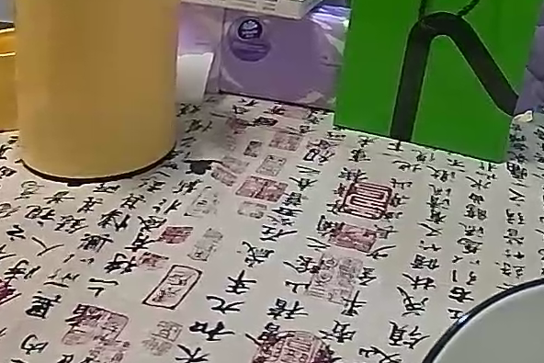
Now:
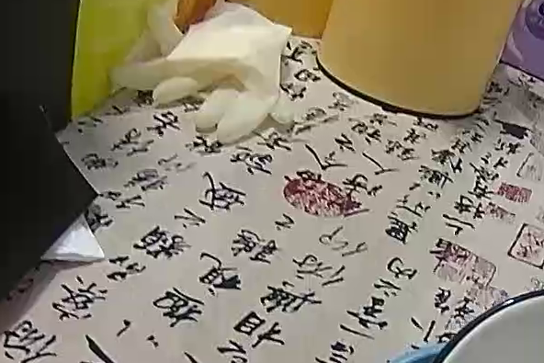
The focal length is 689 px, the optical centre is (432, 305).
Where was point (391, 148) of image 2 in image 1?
[63, 224]
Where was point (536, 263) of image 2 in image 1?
[170, 304]
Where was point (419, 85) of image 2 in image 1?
[97, 153]
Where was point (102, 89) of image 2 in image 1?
out of view
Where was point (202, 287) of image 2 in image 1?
out of view
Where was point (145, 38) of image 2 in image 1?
out of view
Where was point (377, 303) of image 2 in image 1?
out of view
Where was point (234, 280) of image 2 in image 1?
out of view
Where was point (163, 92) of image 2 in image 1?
out of view
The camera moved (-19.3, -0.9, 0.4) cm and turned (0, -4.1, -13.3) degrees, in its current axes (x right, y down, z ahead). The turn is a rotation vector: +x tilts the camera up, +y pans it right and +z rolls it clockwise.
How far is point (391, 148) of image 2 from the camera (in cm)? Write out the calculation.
Same point in image 1: (63, 224)
Lens distortion: too large to triangulate
Depth by eye ≈ 47.1 cm
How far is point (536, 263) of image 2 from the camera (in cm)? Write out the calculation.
Same point in image 1: (170, 304)
Lens distortion: too large to triangulate
Depth by eye ≈ 41.6 cm
